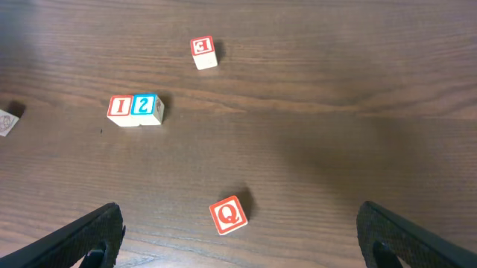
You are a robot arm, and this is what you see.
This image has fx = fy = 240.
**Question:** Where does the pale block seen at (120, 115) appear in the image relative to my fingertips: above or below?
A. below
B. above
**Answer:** B

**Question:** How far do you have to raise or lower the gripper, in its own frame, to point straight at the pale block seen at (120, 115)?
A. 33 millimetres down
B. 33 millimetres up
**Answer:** A

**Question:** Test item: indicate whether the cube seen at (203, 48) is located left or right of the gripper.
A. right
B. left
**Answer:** B

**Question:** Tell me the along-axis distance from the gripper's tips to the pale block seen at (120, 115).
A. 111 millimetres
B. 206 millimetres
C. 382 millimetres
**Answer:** B

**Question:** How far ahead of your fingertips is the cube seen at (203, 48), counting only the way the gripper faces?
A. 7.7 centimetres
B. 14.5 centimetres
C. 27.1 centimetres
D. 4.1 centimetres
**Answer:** C

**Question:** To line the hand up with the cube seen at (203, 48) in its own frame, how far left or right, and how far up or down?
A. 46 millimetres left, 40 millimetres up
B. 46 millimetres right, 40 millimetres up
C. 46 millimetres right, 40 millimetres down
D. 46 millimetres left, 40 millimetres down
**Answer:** A

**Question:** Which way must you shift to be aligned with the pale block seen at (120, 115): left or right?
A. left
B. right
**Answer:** A

